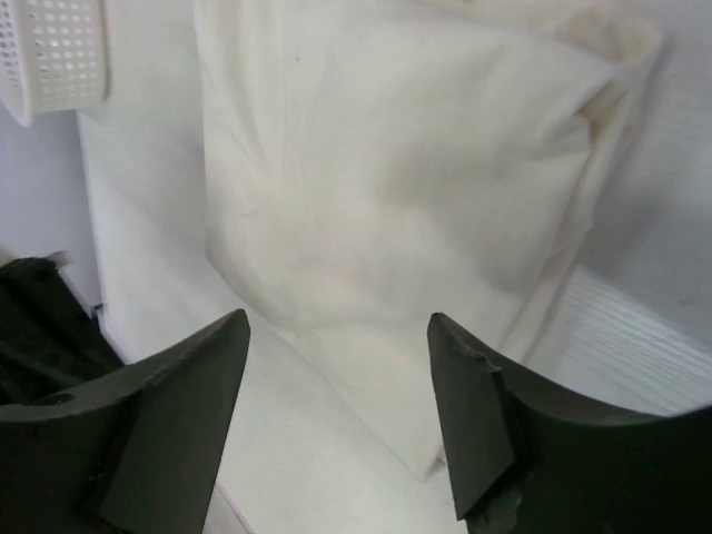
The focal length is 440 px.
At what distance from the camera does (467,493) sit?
10.5cm

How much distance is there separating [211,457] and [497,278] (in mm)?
137

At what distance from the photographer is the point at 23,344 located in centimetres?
22.9

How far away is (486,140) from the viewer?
0.181m

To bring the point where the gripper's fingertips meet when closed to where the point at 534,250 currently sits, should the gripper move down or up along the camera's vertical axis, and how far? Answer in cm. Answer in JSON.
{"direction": "up", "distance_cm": 2.6}

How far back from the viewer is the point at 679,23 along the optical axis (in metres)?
0.129

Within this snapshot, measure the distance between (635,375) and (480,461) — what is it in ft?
0.331

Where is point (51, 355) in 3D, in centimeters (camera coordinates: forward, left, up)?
(23.4, 16.6, -4.4)

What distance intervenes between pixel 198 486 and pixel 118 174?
573mm

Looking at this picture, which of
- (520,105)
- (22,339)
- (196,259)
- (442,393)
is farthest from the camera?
(196,259)

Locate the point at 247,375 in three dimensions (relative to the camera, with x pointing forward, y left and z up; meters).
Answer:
(0.421, 0.105, -0.098)

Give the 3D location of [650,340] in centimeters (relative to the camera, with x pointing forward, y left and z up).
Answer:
(15.5, -10.6, -2.4)

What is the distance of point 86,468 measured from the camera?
0.202 ft

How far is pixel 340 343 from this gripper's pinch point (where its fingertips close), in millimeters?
128

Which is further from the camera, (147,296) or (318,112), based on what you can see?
(147,296)

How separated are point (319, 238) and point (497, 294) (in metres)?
0.114

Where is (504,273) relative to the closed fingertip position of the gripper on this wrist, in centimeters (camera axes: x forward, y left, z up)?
(4.2, -7.1, 1.7)

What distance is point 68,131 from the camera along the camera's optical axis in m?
0.673

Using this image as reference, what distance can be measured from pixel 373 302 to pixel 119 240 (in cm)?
55.1

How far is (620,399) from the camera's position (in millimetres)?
168

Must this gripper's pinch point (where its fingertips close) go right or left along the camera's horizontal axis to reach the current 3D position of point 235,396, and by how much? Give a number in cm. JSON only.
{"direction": "left", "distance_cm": 3.3}

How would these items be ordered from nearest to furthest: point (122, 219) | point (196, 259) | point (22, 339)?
point (22, 339) → point (196, 259) → point (122, 219)

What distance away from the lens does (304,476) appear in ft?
1.263

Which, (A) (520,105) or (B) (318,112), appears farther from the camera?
(B) (318,112)

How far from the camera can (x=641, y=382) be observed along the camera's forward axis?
161 mm

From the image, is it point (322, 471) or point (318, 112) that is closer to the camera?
point (318, 112)

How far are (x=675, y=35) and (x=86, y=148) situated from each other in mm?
760
